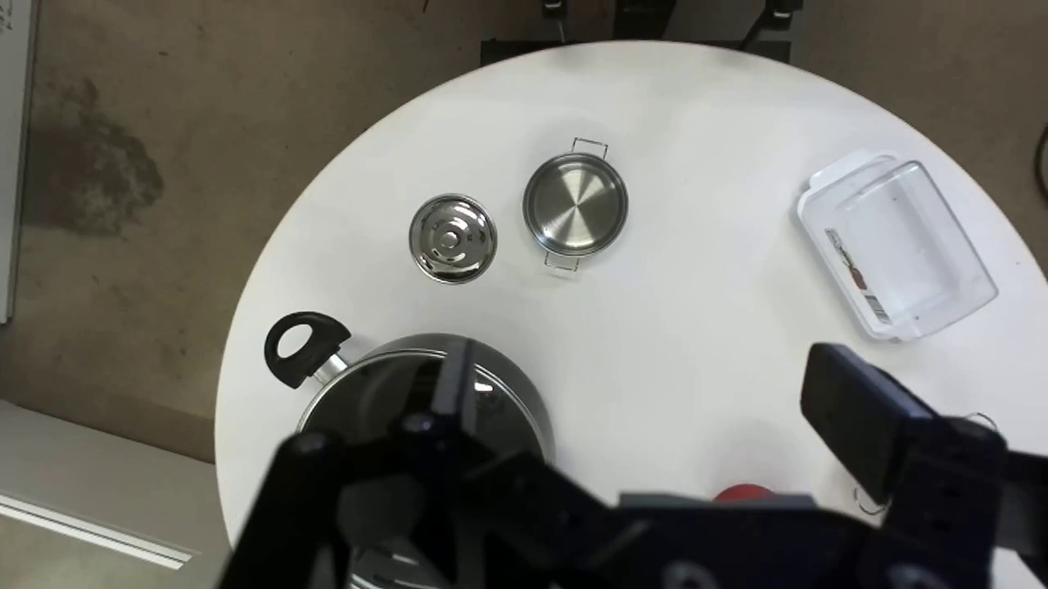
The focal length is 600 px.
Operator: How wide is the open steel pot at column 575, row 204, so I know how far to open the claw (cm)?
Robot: 10.4
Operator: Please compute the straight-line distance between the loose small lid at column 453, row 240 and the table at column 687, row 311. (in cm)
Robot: 25.6
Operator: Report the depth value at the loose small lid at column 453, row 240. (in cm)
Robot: 63.9
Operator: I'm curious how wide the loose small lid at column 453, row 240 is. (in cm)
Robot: 9.2
